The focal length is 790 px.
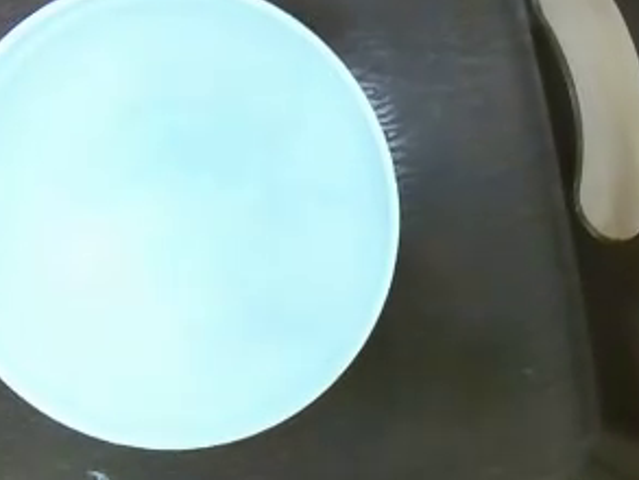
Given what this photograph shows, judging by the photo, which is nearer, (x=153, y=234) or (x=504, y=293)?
(x=153, y=234)

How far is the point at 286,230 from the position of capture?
0.181m

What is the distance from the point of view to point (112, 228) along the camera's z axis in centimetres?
18.2

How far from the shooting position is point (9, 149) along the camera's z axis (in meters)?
0.177

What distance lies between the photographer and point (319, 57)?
17.1 centimetres

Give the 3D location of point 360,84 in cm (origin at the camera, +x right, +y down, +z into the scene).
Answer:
(1.2, -4.5, 22.5)

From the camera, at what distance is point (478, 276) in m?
0.240

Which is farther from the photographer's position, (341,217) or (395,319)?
(395,319)

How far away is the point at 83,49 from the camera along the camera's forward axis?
0.171 metres

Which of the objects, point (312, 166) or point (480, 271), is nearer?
point (312, 166)

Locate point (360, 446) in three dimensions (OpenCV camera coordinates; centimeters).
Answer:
(1.4, 6.7, 25.1)

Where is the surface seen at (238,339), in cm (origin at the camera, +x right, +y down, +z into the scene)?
(-1.9, 2.3, 18.6)

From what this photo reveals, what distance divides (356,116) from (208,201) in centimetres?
3.9

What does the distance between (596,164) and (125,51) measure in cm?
14.2

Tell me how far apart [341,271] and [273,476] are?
0.335ft

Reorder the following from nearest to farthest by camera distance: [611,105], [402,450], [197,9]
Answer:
[197,9] → [611,105] → [402,450]

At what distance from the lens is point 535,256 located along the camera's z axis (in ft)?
0.784

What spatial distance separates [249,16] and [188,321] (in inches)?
2.84

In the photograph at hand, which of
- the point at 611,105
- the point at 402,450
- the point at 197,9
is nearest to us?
the point at 197,9

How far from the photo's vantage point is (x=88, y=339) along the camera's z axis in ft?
0.611

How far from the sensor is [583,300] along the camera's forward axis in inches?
9.55

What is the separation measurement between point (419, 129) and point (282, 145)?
0.065 m
